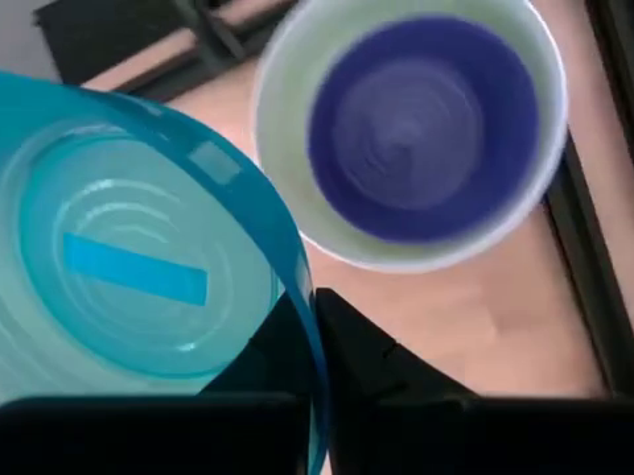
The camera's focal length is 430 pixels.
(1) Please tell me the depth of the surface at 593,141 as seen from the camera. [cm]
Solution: Roughly 27.5 centimeters.
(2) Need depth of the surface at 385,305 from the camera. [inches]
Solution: Roughly 12.0 inches.
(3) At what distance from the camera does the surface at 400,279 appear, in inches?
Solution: Roughly 11.9 inches.
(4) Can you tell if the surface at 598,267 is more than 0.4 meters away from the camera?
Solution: No.
